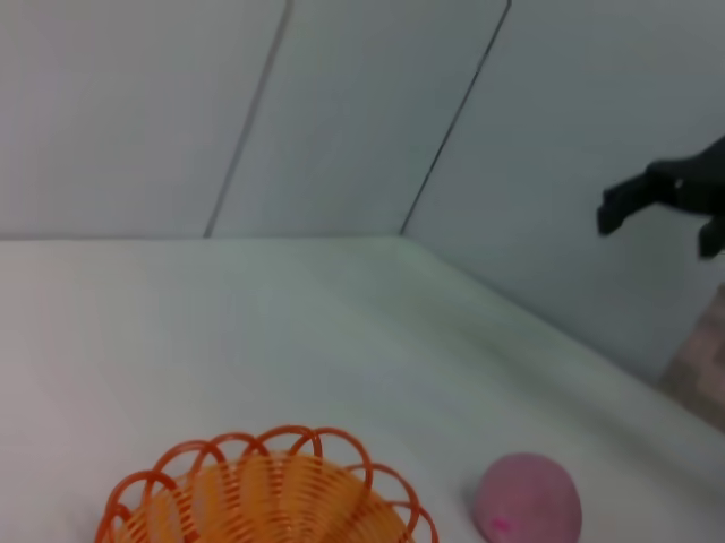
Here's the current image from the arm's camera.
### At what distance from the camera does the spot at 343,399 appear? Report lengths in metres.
0.492

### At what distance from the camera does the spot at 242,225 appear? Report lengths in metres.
0.696

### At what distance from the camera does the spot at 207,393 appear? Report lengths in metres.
0.429

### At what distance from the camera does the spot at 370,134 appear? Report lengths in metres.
0.793

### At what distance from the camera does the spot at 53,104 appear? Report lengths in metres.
0.466

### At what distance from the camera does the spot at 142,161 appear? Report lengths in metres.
0.552

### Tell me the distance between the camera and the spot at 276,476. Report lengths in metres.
0.334

